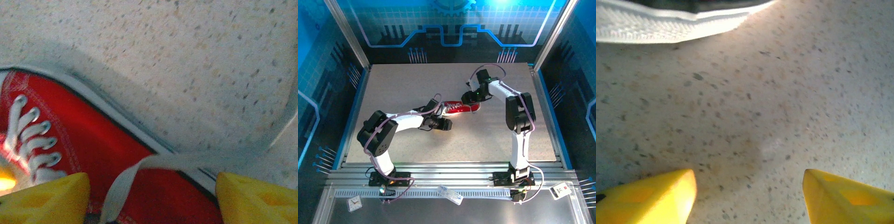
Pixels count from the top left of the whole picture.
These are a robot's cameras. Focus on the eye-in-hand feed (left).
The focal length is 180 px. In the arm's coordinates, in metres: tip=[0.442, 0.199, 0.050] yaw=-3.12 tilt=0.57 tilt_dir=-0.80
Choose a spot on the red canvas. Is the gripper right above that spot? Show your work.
Red canvas: at (92, 144)
Where the gripper would land: (165, 168)
Gap right in the image ≈ -0.046 m
Gap up in the image ≈ 0.014 m
Image right, in the arm's axes = (cos(yaw), sin(yaw)) = (cos(-3.12), sin(-3.12)) = (-1.000, -0.022)
Image up, in the arm's axes = (-sin(yaw), cos(yaw)) = (0.022, -1.000)
Move = gap right · image right + gap up · image up = -0.046 · (-1.000, -0.022) + 0.014 · (0.022, -1.000) = (0.046, -0.013) m
Goal = tip + move = (0.442, 0.199) + (0.046, -0.013) = (0.488, 0.186) m
Distance to move = √(0.046² + (-0.013)²) = 0.048 m
Lined up (within 0.02 m)? 0.048 ≥ 0.02, so no
